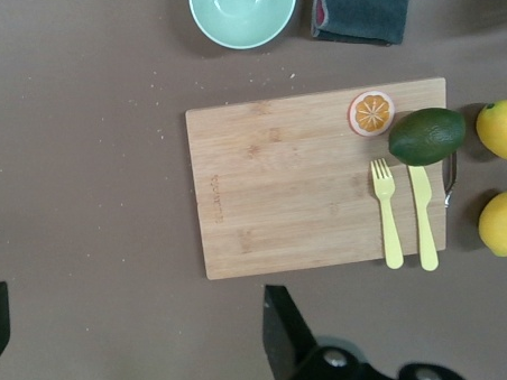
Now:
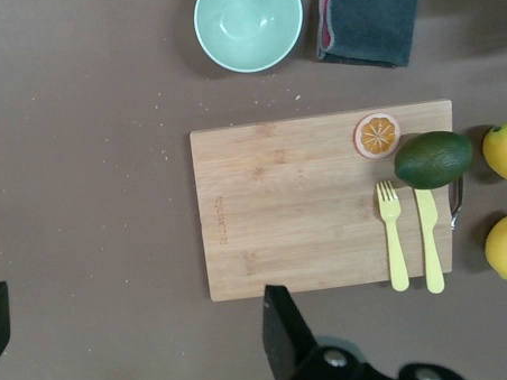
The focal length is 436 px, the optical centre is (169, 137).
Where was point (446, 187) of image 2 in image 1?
[440, 165]
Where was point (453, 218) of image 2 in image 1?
[447, 195]
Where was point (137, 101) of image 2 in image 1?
[133, 80]
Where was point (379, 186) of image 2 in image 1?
[374, 164]
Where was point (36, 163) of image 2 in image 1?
[33, 142]
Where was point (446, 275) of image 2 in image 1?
[440, 252]
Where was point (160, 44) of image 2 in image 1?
[156, 22]
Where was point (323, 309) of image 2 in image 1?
[319, 288]
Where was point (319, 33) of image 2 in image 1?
[313, 10]
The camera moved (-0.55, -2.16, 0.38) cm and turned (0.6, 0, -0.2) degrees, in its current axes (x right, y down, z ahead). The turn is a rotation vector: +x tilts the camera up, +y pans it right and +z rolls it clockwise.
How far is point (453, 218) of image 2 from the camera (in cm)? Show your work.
In image 1: (447, 195)
Lens distortion: small
Corrected for the turn = (447, 195) rotated by (-0.6, 0, 0.2) degrees = (447, 201)
Disparity in y = 201 − 218 = -17 px
Pixels from centre = 201 − 137 = 64 px
Depth = (focal length × move down − pixels from centre × move ahead) / disparity = (436 × (-2.16) − 64 × 0.38) / (-17) = (-941.76 − 24.32) / (-17) = -966.08 / (-17) = 56.8 cm
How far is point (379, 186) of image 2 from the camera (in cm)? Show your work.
In image 1: (374, 164)
Lens distortion: small
Corrected for the turn = (374, 164) rotated by (-0.6, 0, 0.2) degrees = (374, 169)
Disparity in y = 169 − 186 = -17 px
Pixels from centre = 169 − 137 = 32 px
Depth = (focal length × move down − pixels from centre × move ahead) / disparity = (436 × (-2.16) − 32 × 0.38) / (-17) = (-941.76 − 12.16) / (-17) = -953.92 / (-17) = 56.1 cm
